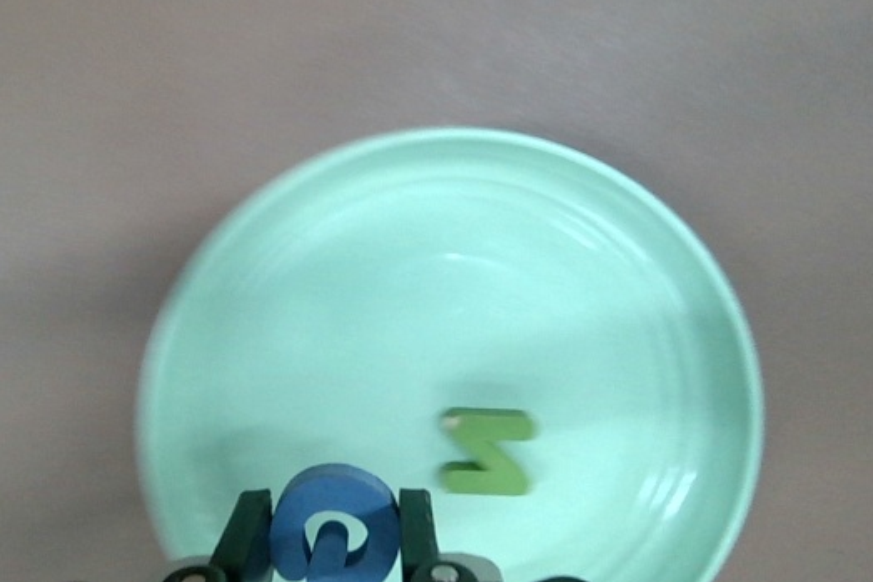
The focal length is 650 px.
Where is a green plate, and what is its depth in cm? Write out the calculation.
Pixel: (418, 274)
Endpoints: (160, 317), (759, 407)
Apparent size = √((759 − 160)² + (407 − 317)²) = 606 px
Real size ≈ 19.0 cm
Distance = focal length × real size / apparent size = 650 × 19.0 / 606 = 20.4 cm
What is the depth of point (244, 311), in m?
0.216
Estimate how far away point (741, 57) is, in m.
0.212
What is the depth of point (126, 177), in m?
0.220
